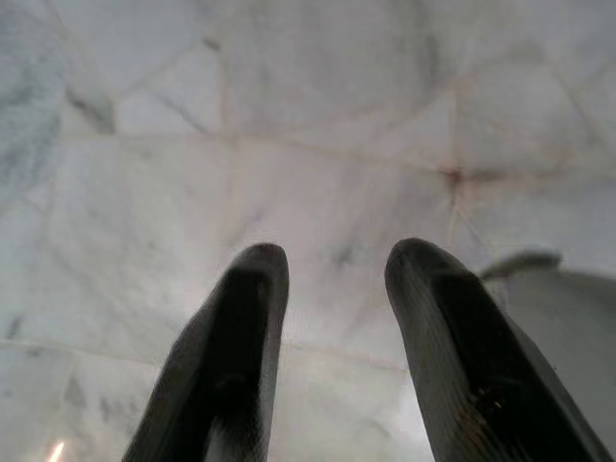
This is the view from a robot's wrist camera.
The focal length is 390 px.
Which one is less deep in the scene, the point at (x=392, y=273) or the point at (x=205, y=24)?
The point at (x=392, y=273)
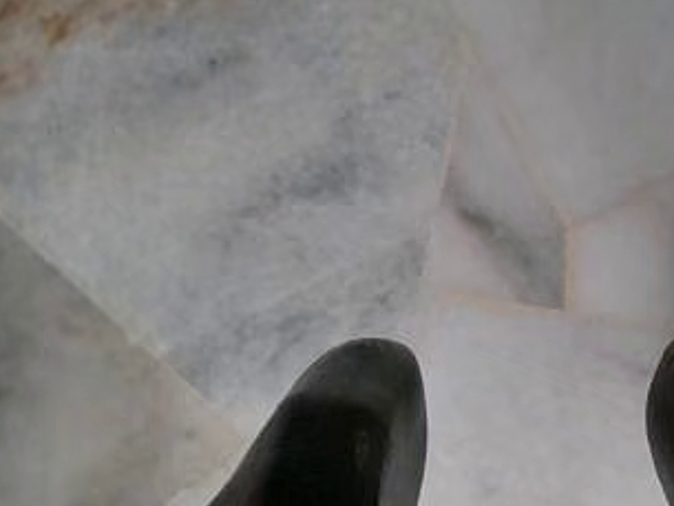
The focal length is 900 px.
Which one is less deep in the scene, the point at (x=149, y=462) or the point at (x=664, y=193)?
The point at (x=664, y=193)
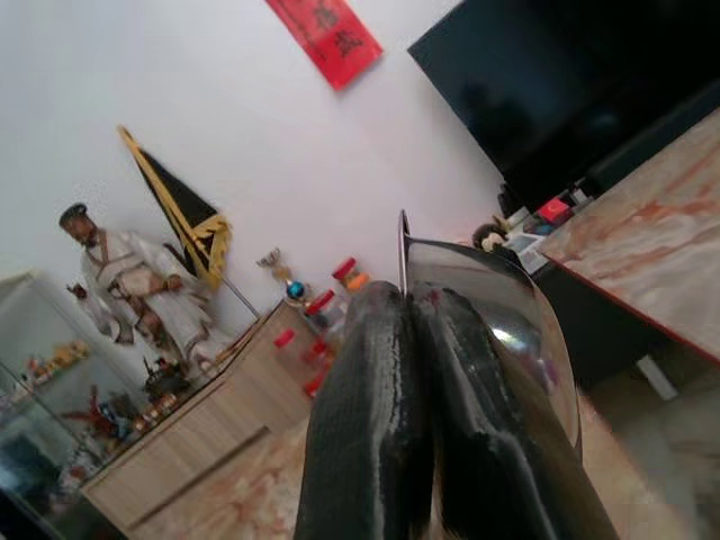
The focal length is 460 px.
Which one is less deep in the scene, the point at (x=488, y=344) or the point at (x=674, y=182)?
The point at (x=488, y=344)
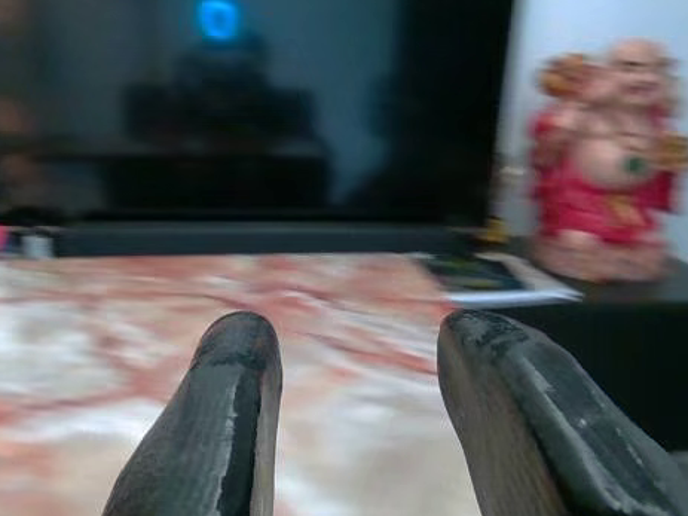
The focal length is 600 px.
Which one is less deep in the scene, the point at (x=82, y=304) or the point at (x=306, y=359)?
The point at (x=306, y=359)
